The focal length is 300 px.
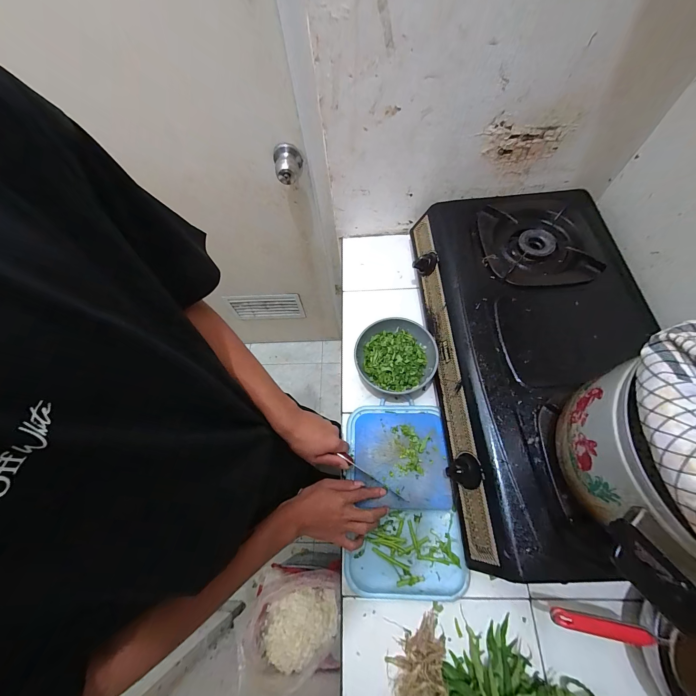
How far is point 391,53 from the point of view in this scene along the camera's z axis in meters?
0.457

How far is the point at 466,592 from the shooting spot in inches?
18.85

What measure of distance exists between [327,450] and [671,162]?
0.831 meters

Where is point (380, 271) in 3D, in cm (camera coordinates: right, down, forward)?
(8.2, -19.4, 75.1)

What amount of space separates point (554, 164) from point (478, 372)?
49.4 cm

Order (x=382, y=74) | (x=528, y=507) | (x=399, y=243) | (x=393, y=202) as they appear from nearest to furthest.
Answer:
(x=528, y=507) → (x=382, y=74) → (x=393, y=202) → (x=399, y=243)

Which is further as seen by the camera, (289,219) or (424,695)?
(289,219)

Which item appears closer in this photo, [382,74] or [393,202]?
[382,74]

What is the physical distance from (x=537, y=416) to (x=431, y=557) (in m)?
0.291

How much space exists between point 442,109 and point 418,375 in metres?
0.488

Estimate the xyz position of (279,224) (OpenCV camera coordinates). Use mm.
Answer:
(-197, -356, 856)

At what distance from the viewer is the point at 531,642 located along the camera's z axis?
44.8 cm

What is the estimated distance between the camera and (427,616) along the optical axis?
471 mm

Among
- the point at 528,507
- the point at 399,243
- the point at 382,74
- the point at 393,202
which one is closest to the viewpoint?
the point at 528,507

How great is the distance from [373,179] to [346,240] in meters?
0.182

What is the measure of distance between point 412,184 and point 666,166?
0.476m

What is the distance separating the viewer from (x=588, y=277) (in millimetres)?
553

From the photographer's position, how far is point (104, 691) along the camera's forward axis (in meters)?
0.267

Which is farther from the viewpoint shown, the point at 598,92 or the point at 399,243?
the point at 399,243

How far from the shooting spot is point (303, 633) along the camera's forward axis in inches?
31.27

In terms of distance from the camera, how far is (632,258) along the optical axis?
601mm

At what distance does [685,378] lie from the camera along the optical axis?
0.253m

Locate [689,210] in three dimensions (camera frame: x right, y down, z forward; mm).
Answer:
(608, -246, 531)
